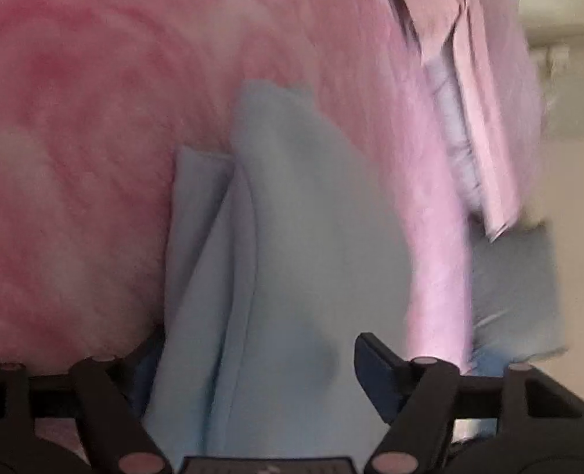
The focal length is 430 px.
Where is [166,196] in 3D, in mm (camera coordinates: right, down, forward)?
(-41, -13, 138)

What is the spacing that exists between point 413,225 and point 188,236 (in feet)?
1.344

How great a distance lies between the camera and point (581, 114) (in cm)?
149.1

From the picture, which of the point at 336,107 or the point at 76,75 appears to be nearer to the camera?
the point at 76,75

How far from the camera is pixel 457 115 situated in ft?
2.503

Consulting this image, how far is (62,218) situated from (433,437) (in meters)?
0.098

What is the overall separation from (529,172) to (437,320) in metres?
0.507

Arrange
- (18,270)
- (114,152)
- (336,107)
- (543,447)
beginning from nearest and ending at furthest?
(543,447)
(18,270)
(114,152)
(336,107)

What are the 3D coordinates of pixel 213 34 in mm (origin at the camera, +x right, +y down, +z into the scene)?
(-33, -88, 175)

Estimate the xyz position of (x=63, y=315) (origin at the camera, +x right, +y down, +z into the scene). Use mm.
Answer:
(-57, 20, 99)

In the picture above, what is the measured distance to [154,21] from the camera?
0.459 ft

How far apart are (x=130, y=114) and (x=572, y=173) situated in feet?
5.669

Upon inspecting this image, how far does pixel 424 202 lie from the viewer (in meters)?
0.573

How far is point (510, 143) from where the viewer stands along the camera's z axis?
0.785 m

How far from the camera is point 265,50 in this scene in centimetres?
21.8

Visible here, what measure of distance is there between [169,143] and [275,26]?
0.133m

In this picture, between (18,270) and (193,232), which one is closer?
(18,270)

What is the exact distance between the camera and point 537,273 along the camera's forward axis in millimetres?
1022

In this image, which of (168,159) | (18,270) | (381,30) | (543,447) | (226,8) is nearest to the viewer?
(543,447)

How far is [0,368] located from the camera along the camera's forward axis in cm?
7.7

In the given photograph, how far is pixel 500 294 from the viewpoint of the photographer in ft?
3.259

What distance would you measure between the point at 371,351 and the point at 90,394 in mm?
75

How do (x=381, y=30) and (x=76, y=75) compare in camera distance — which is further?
(x=381, y=30)
